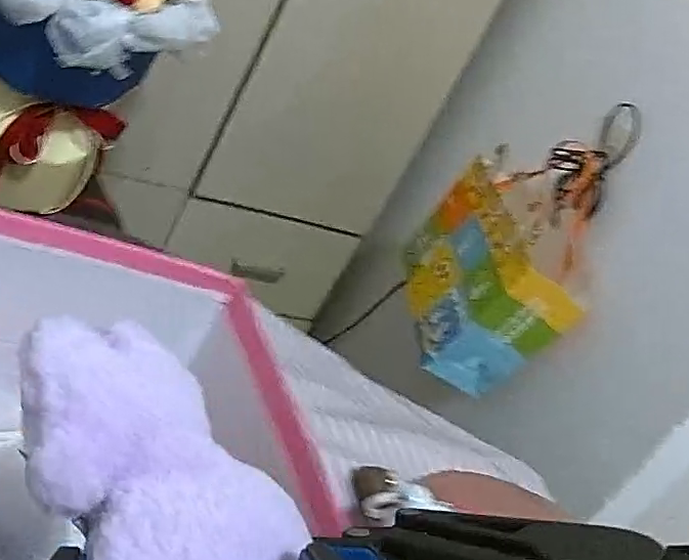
Operator: What's the 3D distance the point at (679, 516) to the point at (374, 105)? Roughly is fine. Reply in plain English.
Robot: Just about 74 cm.
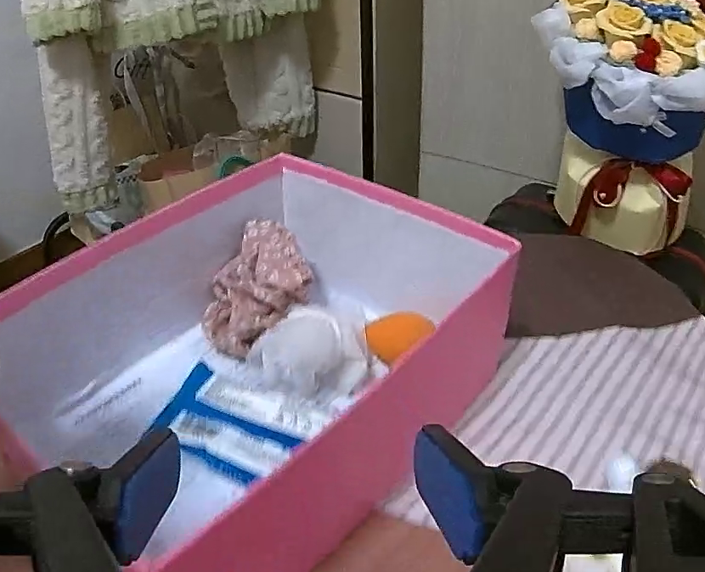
Operator: What's the 3D distance the point at (185, 259) to the point at (210, 334)? Roughly is fine. Reply in plain English.
Robot: Just about 6 cm.
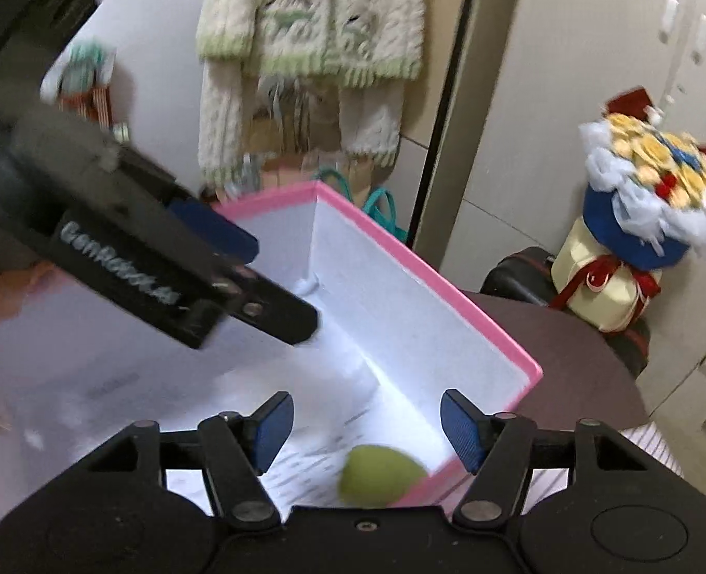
Operator: What's the 3D distance the point at (115, 62) to the point at (98, 423)? Roughly is fine. Reply in plain English.
Robot: Just about 130 cm.
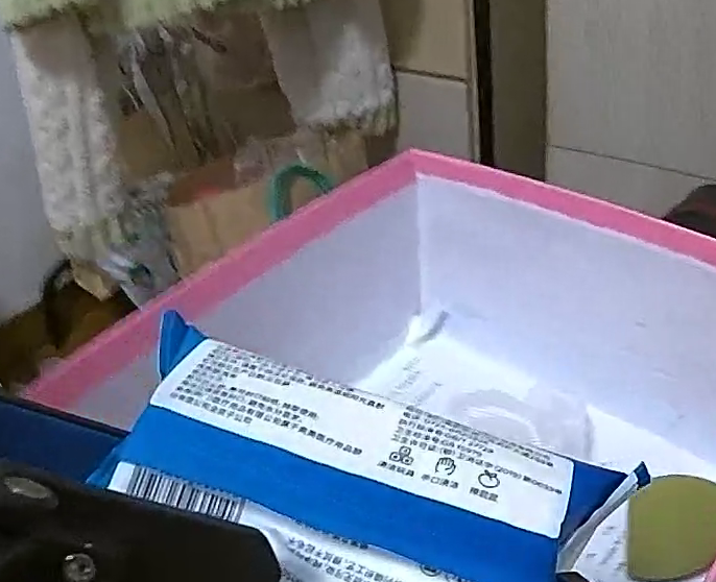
Operator: What's the 3D distance the point at (57, 17) to the point at (340, 345)? Roughly is fine. Reply in plain English.
Robot: Just about 69 cm.
